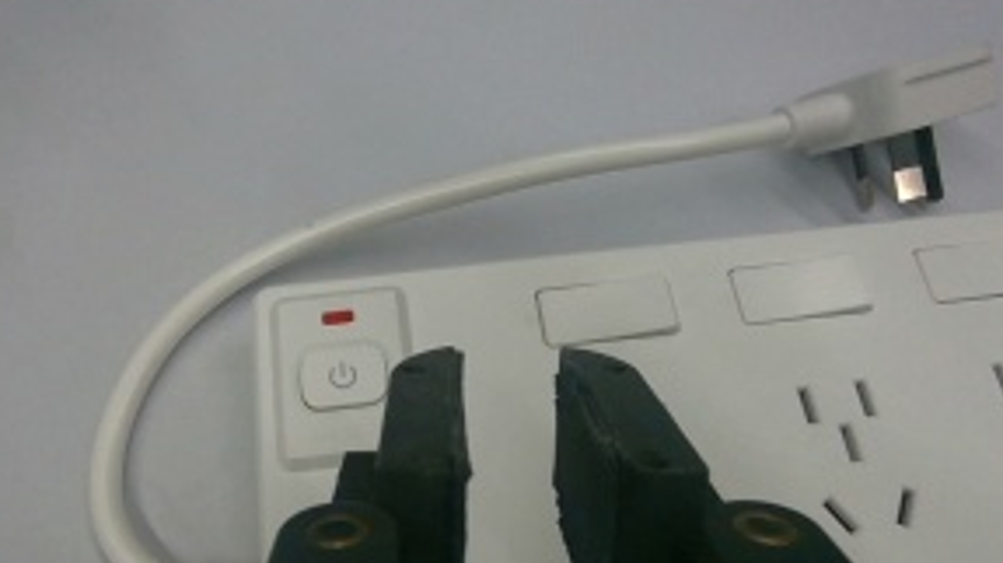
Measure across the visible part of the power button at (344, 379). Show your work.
Actual size ≈ 1.4 cm
Endpoints: (344, 344), (344, 407)
Size in pixels = 407 - 344 = 63 px
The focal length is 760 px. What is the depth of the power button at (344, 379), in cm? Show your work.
Distance from the camera = focal length · actual size / size in pixels = 760 · 1.4 / 63 = 16.9 cm
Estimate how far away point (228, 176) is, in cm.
20.8
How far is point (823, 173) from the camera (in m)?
0.210
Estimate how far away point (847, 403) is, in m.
0.159
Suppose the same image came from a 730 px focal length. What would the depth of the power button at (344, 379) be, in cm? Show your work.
Distance from the camera = focal length · actual size / size in pixels = 730 · 1.4 / 63 = 16.2 cm
